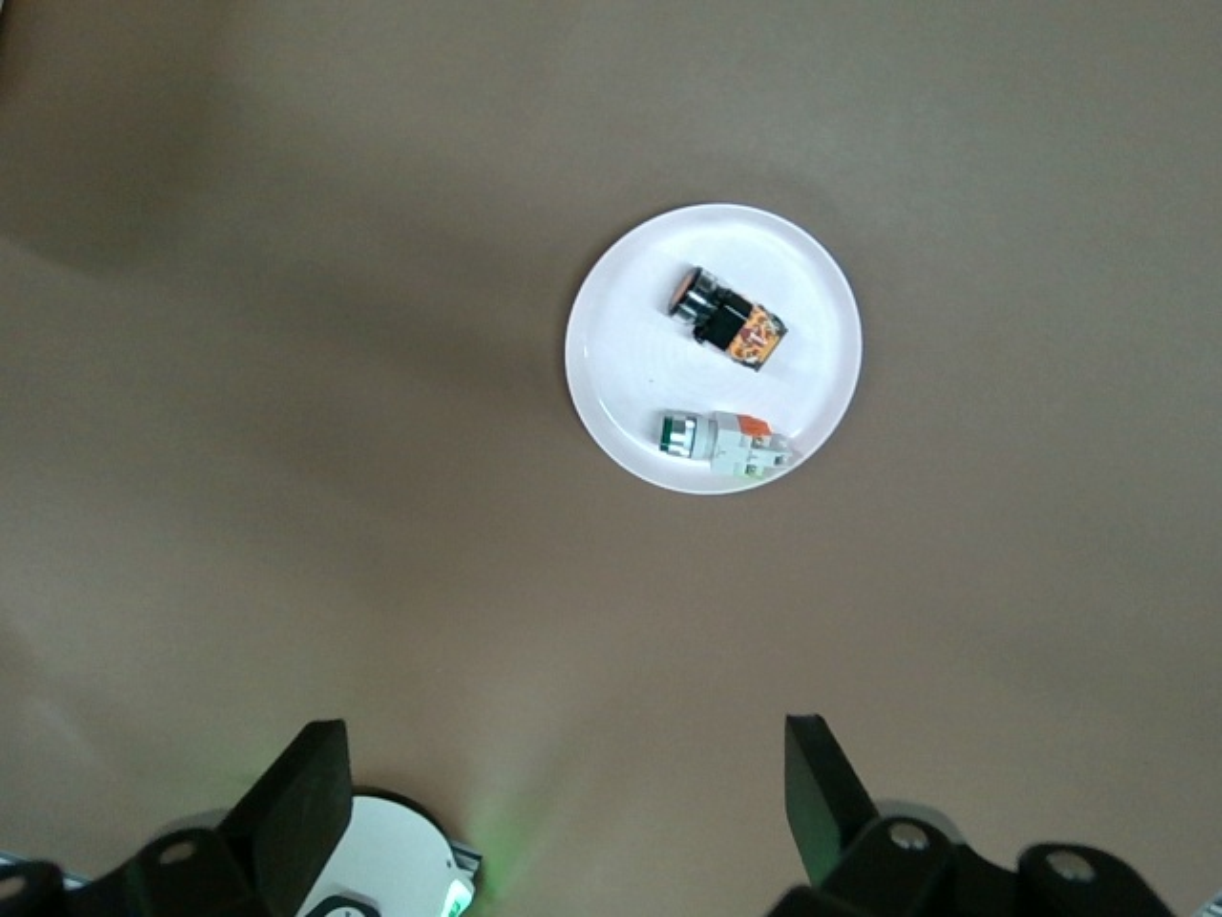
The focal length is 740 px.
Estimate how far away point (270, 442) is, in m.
0.517
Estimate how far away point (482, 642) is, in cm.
56.8
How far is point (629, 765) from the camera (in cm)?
60.4
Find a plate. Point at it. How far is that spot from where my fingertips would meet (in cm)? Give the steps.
Where the fingertips would meet: at (566, 730), depth ≈ 16.4 cm
Plate: at (638, 367), depth ≈ 48.4 cm
Forward = object depth − fingertip depth = 48.4 − 16.4 = 32.0 cm
Right of the fingertips ≈ 2.6 cm
Down from the fingertips ≈ -12.1 cm
Total distance = √(forward² + right² + down²) = √(32.0² + 2.6² + (-12.1)²) = 34.3 cm
